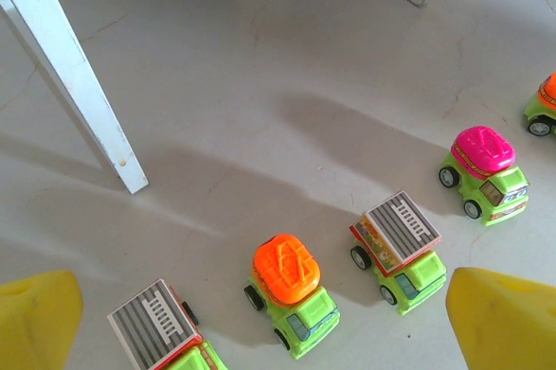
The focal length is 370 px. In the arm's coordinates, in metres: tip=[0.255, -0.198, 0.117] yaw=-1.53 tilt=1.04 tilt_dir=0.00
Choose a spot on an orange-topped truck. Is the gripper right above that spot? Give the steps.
Orange-topped truck: at (295, 288)
Spot straight below the gripper: (249, 341)
Error right in the image ≈ 0.018 m
Error up in the image ≈ 0.016 m
Image right, in the arm's axes = (cos(yaw), sin(yaw)) = (cos(-1.53), sin(-1.53)) = (0.041, -0.999)
Image up, in the arm's axes = (-sin(yaw), cos(yaw)) = (0.999, 0.041)
Move = error right × image right + error up × image up = 0.018 × (0.041, -0.999) + 0.016 × (0.999, 0.041) = (0.017, -0.017) m
Goal = tip + move = (0.255, -0.198) + (0.017, -0.017) = (0.272, -0.215) m
Length of the move = √(0.017² + (-0.017)²) = 0.024 m
Lined up (within 0.02 m)? 0.024 ≥ 0.02, so no
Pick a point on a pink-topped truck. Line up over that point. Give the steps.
Pink-topped truck: at (486, 172)
Spot straight below the gripper: (249, 341)
Error right in the image ≈ 0.128 m
Error up in the image ≈ 0.079 m
Image right, in the arm's axes = (cos(yaw), sin(yaw)) = (cos(-1.53), sin(-1.53)) = (0.041, -0.999)
Image up, in the arm's axes = (-sin(yaw), cos(yaw)) = (0.999, 0.041)
Move = error right × image right + error up × image up = 0.128 × (0.041, -0.999) + 0.079 × (0.999, 0.041) = (0.084, -0.125) m
Goal = tip + move = (0.255, -0.198) + (0.084, -0.125) = (0.339, -0.323) m
Length of the move = √(0.084² + (-0.125)²) = 0.151 m
Lined up before the move (within 0.02 m)? 0.151 ≥ 0.02, so no
